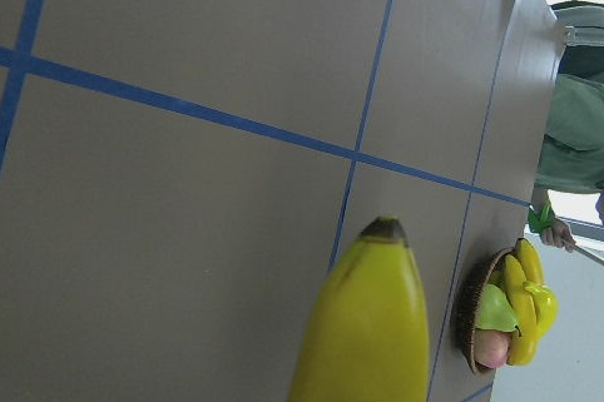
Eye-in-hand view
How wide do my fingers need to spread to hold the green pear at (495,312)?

5.9 cm.

